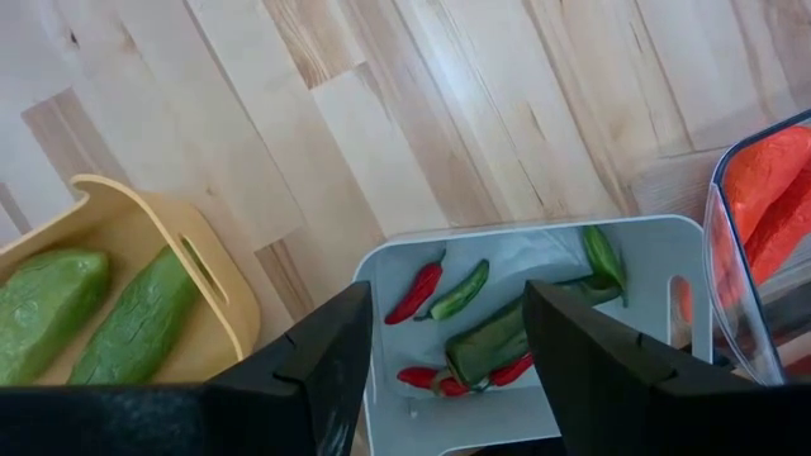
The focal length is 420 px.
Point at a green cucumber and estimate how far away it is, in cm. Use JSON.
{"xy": [128, 348], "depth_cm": 25.7}
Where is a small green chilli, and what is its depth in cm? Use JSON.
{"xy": [454, 302], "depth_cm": 28.8}
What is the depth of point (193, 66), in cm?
27.3
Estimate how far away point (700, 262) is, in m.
0.222
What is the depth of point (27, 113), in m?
0.272
